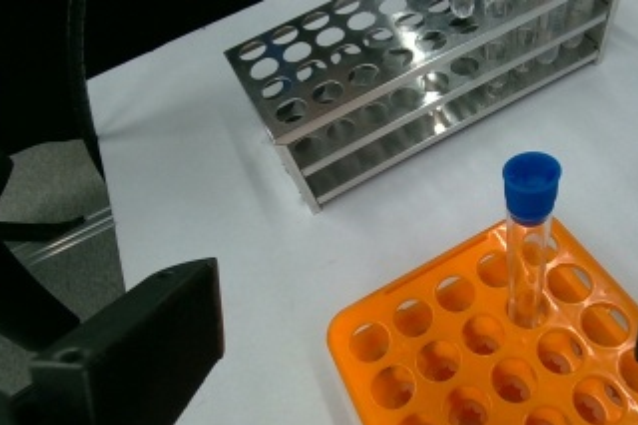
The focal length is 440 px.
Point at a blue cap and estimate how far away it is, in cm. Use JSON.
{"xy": [533, 168], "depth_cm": 12.8}
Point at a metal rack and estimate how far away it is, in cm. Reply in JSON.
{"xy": [377, 74], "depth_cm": 25.4}
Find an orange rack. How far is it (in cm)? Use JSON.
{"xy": [491, 400], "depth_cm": 17.3}
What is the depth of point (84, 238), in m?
1.24
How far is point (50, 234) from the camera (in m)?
1.23
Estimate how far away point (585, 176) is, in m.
0.28
